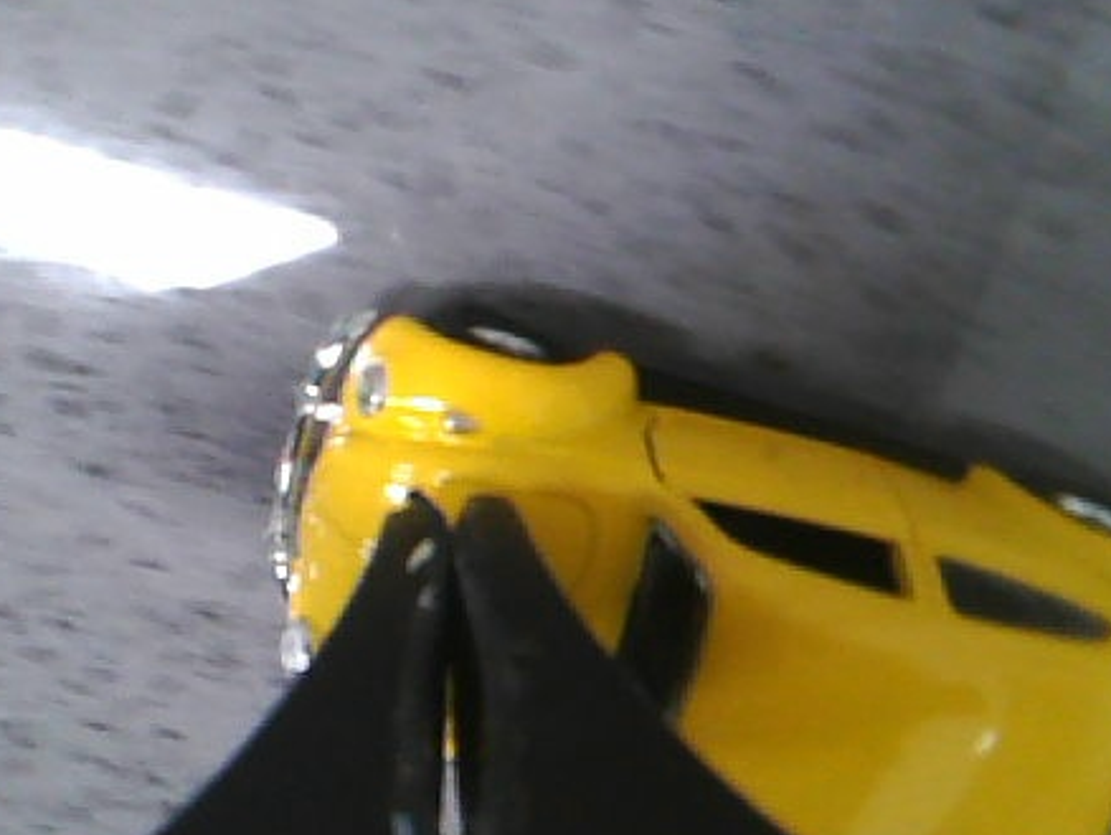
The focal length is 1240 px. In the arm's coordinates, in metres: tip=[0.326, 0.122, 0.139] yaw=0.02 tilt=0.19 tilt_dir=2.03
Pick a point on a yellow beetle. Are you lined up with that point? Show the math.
Yellow beetle: at (838, 628)
Spot straight below the gripper: (488, 490)
Offset right in the image: about 0.034 m
Offset up in the image: about -0.003 m
Image right, in the arm's axes = (cos(yaw), sin(yaw)) = (cos(0.02), sin(0.02)) = (1.000, 0.020)
Image up, in the arm's axes = (-sin(yaw), cos(yaw)) = (-0.020, 1.000)
Move = offset right * image right + offset up * image up = 0.034 * (1.000, 0.020) + (-0.003) * (-0.020, 1.000) = (0.034, -0.002) m
Goal = tip + move = (0.326, 0.122) + (0.034, -0.002) = (0.360, 0.120) m
Length of the move = sqrt(0.034^2 + (-0.002)^2) = 0.034 m
Lined up (within 0.02 m)? 0.034 >= 0.02, so no
